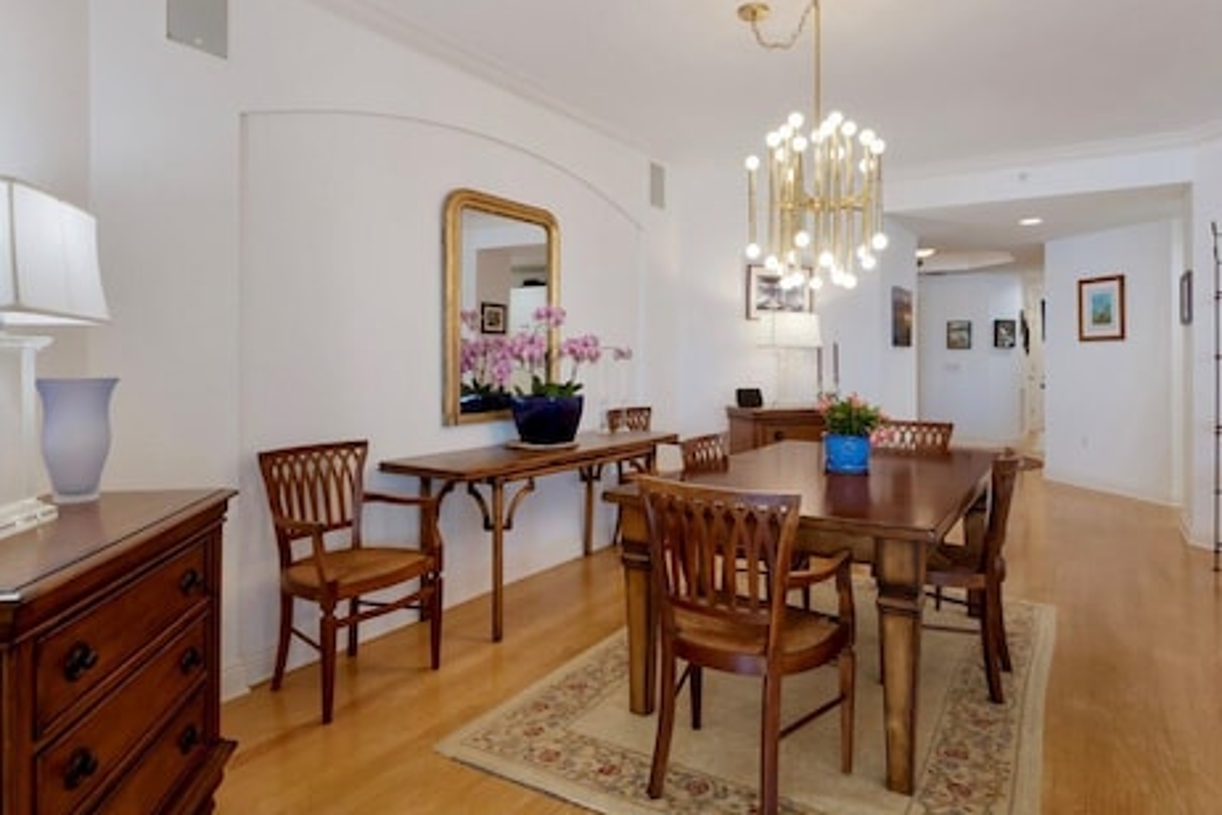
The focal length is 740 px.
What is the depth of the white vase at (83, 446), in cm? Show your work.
Endpoints: (77, 377), (77, 501)
Real size ~ 30.0 cm
Apparent size = 501 - 377 = 124 px
Depth = focal length * real size / apparent size = 740 * 30.0 / 124 = 179.0 cm
